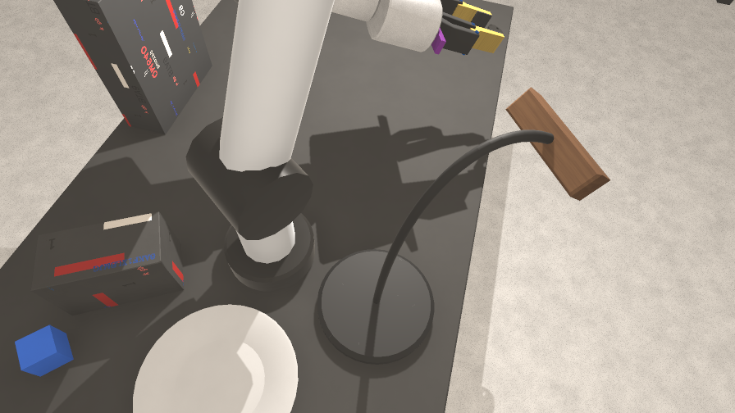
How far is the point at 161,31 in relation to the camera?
0.559 meters

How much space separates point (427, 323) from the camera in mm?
478

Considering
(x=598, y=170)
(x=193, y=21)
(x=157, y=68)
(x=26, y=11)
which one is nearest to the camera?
(x=598, y=170)

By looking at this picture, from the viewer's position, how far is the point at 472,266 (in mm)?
1324

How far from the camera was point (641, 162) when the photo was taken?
5.211 ft

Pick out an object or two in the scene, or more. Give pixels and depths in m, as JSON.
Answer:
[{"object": "cube", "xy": [43, 351], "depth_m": 0.427}]

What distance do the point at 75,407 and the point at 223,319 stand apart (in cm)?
16.1

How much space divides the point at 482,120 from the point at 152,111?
482 millimetres

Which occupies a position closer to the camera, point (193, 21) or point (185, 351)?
point (185, 351)

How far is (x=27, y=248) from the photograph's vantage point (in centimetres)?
51.8

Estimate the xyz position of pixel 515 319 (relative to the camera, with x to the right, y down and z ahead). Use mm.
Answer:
(429, 329, 1241)

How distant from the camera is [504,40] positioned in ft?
2.574

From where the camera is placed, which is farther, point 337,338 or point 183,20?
point 183,20

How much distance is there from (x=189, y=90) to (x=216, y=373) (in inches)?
16.74

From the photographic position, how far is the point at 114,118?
1563 mm

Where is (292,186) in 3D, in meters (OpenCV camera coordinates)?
(-0.066, -0.018, 0.376)

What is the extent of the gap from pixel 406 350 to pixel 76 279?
0.341 m

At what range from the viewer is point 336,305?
0.483 m
